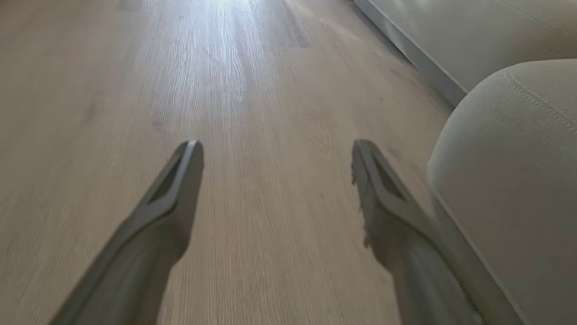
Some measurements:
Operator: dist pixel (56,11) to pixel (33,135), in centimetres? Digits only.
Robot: 80.2
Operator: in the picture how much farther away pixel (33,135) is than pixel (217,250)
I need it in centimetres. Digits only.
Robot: 17.0
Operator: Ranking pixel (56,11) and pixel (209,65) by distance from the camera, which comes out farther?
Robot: pixel (56,11)
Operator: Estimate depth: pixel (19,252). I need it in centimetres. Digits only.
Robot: 60.4
